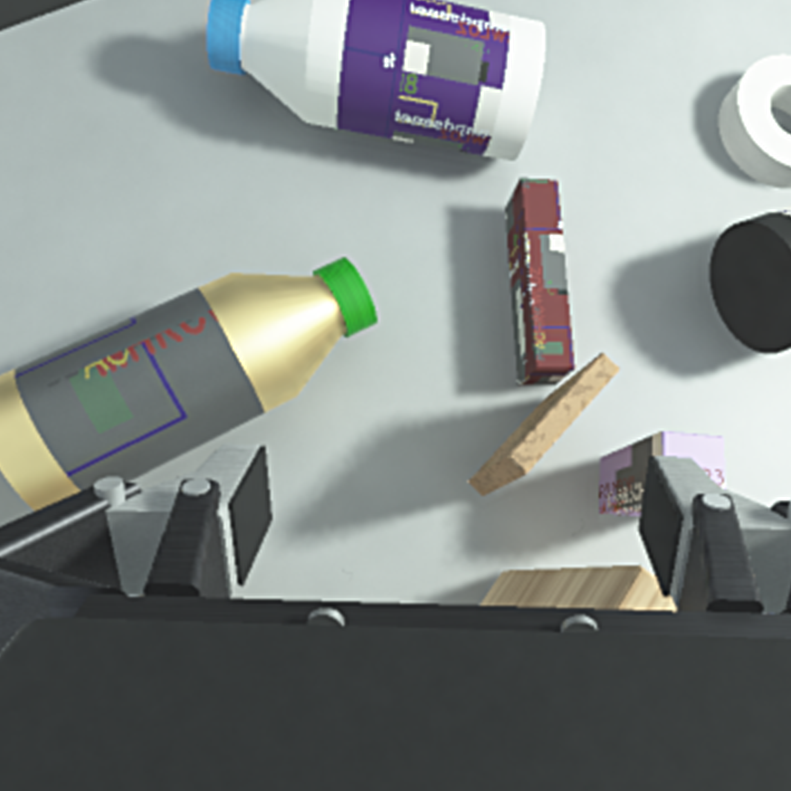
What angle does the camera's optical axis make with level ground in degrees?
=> 75
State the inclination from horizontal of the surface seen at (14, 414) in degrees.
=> 8
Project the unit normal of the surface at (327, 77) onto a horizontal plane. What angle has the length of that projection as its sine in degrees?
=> 56
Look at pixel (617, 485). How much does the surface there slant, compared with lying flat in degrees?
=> 90
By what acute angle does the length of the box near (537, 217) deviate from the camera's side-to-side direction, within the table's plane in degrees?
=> 88
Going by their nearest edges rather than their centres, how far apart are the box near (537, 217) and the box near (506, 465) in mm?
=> 5
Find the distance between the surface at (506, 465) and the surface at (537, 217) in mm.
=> 121
